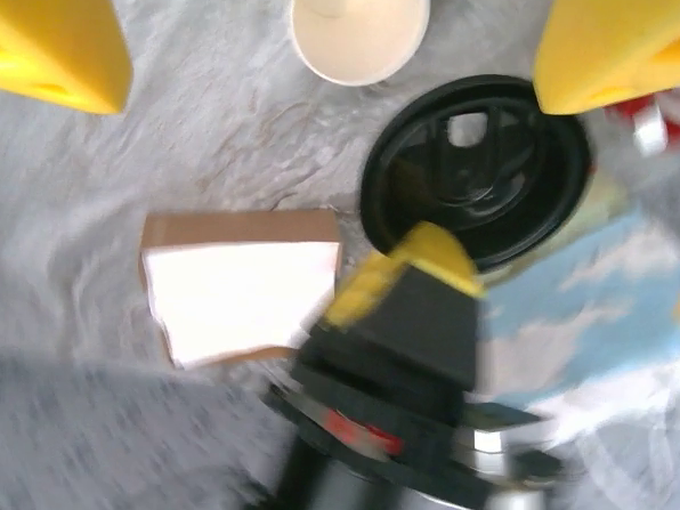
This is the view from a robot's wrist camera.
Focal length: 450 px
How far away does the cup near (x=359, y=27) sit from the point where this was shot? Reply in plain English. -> The cup near (x=359, y=27) has a depth from the camera of 33.1 centimetres.
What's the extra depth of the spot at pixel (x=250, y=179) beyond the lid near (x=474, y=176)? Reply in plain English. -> The range offset of the spot at pixel (x=250, y=179) beyond the lid near (x=474, y=176) is 27.3 centimetres.
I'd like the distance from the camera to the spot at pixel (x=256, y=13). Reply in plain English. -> The camera is separated from the spot at pixel (x=256, y=13) by 36.1 centimetres.
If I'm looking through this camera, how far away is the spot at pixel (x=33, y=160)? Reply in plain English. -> The distance from the camera to the spot at pixel (x=33, y=160) is 41.3 centimetres.
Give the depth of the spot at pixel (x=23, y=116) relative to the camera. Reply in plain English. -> The range from the camera to the spot at pixel (x=23, y=116) is 38.4 centimetres.
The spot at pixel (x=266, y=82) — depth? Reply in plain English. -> From the viewpoint of this photo, the spot at pixel (x=266, y=82) is 40.3 centimetres away.
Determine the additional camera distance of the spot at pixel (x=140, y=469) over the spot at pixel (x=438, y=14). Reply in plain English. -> Relative to the spot at pixel (x=438, y=14), the spot at pixel (x=140, y=469) is further back by 26.0 centimetres.
